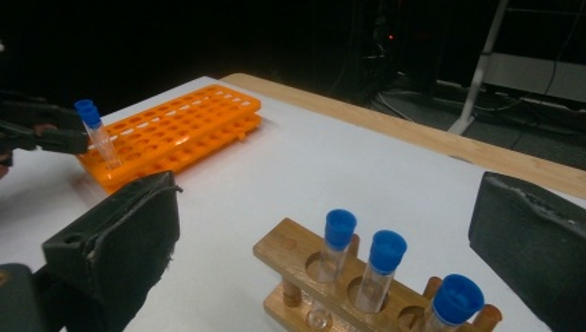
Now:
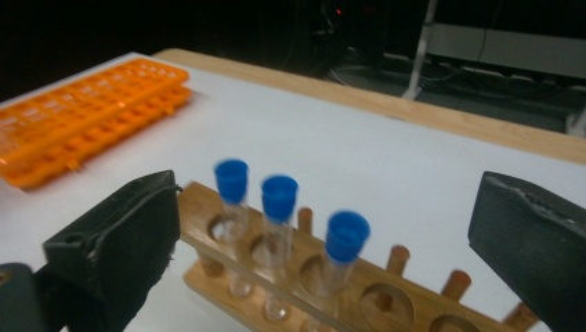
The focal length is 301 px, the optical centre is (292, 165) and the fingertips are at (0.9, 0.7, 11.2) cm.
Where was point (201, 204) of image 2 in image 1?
[296, 241]
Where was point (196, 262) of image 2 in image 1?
[278, 290]
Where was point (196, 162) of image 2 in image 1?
[268, 189]
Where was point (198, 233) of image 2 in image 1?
[287, 264]
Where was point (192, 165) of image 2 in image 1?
[264, 192]
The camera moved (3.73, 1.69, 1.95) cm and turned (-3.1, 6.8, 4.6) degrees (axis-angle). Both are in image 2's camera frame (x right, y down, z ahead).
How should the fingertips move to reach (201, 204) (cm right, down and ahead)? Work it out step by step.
Same point in image 1: (296, 241)
Lens distortion: small
Corrected for the turn = (296, 241) rotated by (3.1, -6.8, -4.6) degrees = (266, 225)
Parallax in x = 266 - 201 = 65 px
Pixels from centre = 266 - 292 = -26 px
Depth = (focal length * move right - pixels from centre * move ahead) / parallax = (301 * 3.73 - (-26) * 1.95) / 65 = (1122.73 - (-50.7)) / 65 = 1173.43 / 65 = 18.1 cm
Right of the camera = (x - centre x) * depth / focal length = (201 - 292) * 18.1 / 301 = -5.5 cm
Down from the camera = (y - centre y) * depth / focal length = (204 - 165) * 18.1 / 301 = 2.3 cm
From the fingertips = (right, down, depth) - fingertips = (-5.5, 2.3, 18.1) - (0.9, 0.7, 11.2) = (-6.4, 1.6, 6.9) cm
Between the fingers? no
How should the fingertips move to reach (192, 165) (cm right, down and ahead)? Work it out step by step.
Same point in image 1: (264, 192)
Lens distortion: small
Corrected for the turn = (264, 192) rotated by (3.1, -6.8, -4.6) degrees = (229, 180)
Parallax in x = 229 - 192 = 37 px
Pixels from centre = 229 - 292 = -63 px
Depth = (focal length * move right - pixels from centre * move ahead) / parallax = (301 * 3.73 - (-63) * 1.95) / 37 = (1122.73 - (-122.85)) / 37 = 1245.58 / 37 = 33.7 cm
Right of the camera = (x - centre x) * depth / focal length = (192 - 292) * 33.7 / 301 = -11.2 cm
Down from the camera = (y - centre y) * depth / focal length = (165 - 165) * 33.7 / 301 = 0.0 cm
From the fingertips = (right, down, depth) - fingertips = (-11.2, 0.0, 33.7) - (0.9, 0.7, 11.2) = (-12.1, -0.7, 22.5) cm
Between the fingers? no
